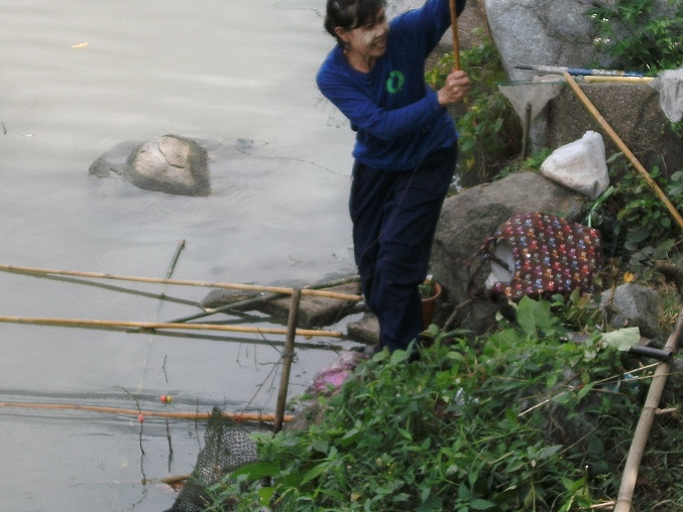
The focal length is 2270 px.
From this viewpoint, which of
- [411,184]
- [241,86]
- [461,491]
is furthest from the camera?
[241,86]

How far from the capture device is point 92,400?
31.0 feet

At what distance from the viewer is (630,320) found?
25.8ft

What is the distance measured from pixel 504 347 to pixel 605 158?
2.69m

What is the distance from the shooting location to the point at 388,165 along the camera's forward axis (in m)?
8.13

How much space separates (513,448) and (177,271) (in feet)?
15.3

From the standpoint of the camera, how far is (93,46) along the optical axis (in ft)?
50.5

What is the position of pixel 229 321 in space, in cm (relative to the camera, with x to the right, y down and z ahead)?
(-51, 29, 1032)

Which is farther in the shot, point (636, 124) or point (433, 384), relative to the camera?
point (636, 124)

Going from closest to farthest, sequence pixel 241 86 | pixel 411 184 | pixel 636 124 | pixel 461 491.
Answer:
pixel 461 491, pixel 411 184, pixel 636 124, pixel 241 86

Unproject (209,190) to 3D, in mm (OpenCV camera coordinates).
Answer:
(-728, -358, 12520)

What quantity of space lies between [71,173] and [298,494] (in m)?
6.35

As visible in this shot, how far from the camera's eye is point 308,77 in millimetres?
14697

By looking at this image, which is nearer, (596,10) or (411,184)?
(411,184)

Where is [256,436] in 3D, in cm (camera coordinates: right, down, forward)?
(-28, 59, 744)

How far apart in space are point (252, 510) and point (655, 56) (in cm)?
405

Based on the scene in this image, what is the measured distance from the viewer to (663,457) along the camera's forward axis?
22.7 ft

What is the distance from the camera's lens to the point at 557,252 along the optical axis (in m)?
8.83

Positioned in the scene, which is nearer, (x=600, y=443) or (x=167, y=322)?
(x=600, y=443)

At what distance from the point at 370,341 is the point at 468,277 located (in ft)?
2.35

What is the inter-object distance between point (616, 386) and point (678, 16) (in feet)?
11.6

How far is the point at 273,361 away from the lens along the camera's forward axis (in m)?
9.79

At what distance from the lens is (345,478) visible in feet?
22.5
